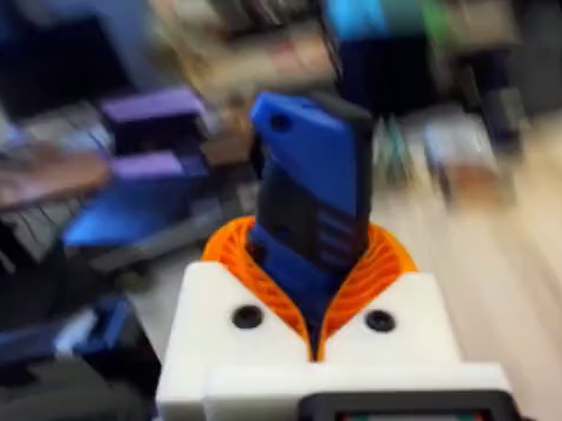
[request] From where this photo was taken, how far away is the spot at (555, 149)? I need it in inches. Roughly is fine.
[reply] It's 30 inches away.
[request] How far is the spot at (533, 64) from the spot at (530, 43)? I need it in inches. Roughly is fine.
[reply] The distance is about 5 inches.
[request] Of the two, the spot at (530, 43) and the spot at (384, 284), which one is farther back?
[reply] The spot at (530, 43) lies farther out.
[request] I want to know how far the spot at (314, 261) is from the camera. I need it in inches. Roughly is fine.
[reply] Estimated at 7 inches.
